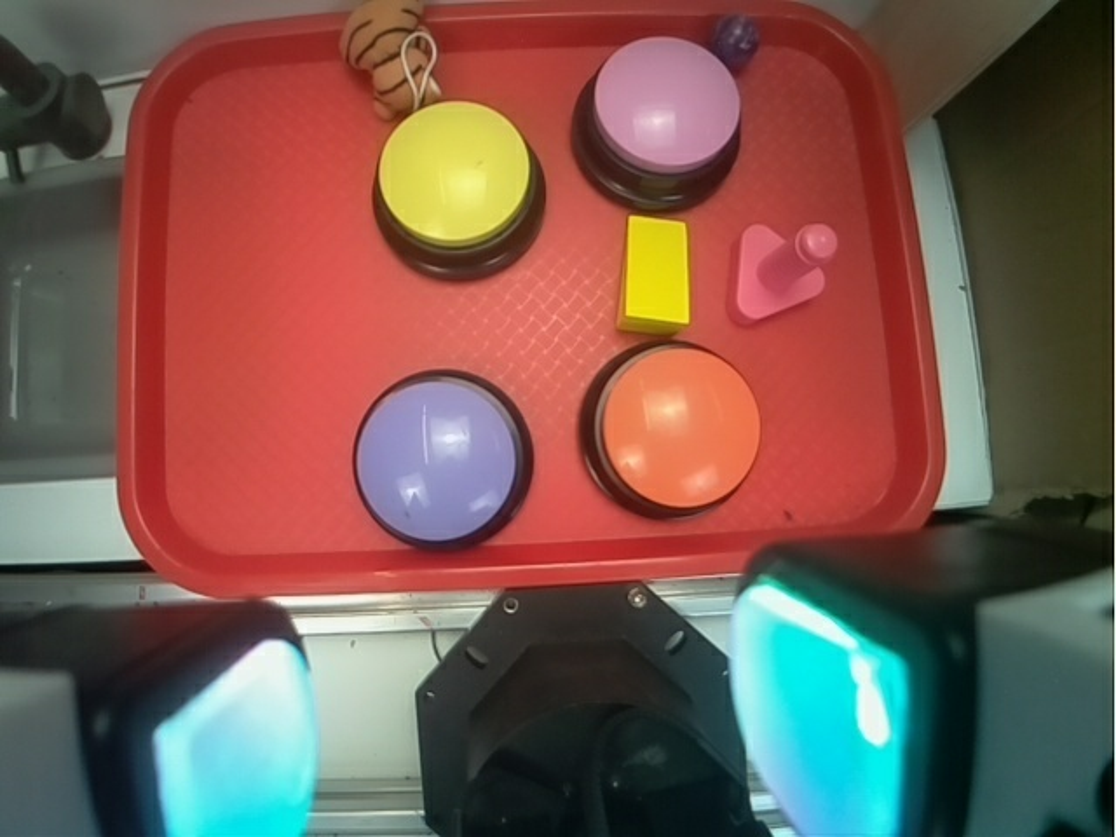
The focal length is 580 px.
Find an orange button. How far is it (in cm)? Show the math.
Position in the image: (673, 428)
Endpoints: (620, 367), (739, 486)
Apparent size = √((739 − 620)² + (486 − 367)²) = 168 px
Actual size ≈ 7.4 cm
Depth = focal length × actual size / apparent size = 580 × 7.4 / 168 = 25.5 cm
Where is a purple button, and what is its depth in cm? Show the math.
Position in the image: (442, 461)
Endpoints: (354, 460), (530, 460)
Apparent size = 530 − 354 = 176 px
Actual size ≈ 7.8 cm
Depth = focal length × actual size / apparent size = 580 × 7.8 / 176 = 25.7 cm
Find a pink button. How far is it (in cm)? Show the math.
Position in the image: (658, 119)
Endpoints: (592, 105), (740, 105)
Apparent size = 740 − 592 = 148 px
Actual size ≈ 7.1 cm
Depth = focal length × actual size / apparent size = 580 × 7.1 / 148 = 27.8 cm
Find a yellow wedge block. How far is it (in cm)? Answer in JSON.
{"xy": [654, 272], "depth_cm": 27.1}
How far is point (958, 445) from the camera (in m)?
0.300
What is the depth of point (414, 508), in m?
0.247
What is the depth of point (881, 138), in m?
0.286
